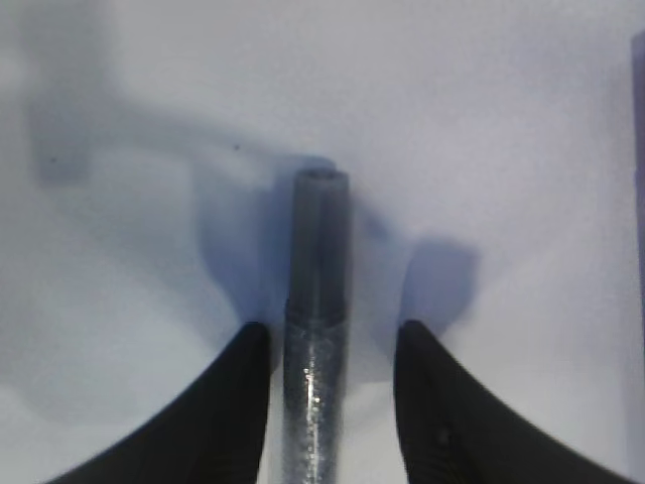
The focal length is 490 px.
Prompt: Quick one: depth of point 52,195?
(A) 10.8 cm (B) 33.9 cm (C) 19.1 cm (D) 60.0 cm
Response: A

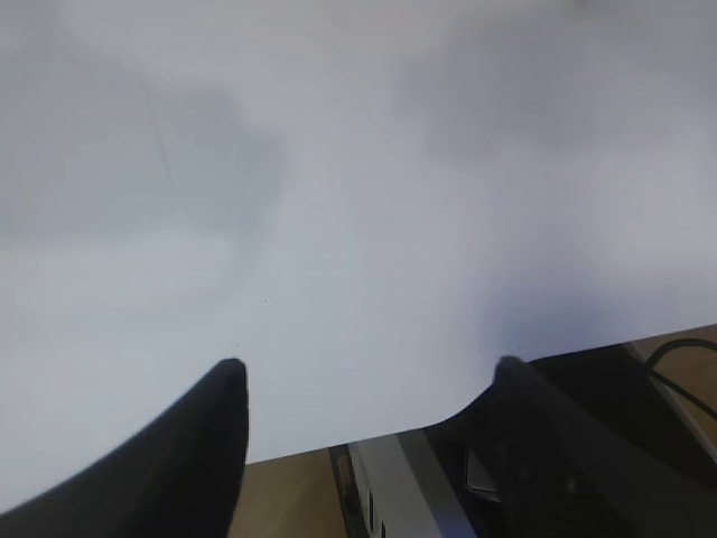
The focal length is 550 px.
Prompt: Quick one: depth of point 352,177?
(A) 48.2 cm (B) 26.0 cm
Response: B

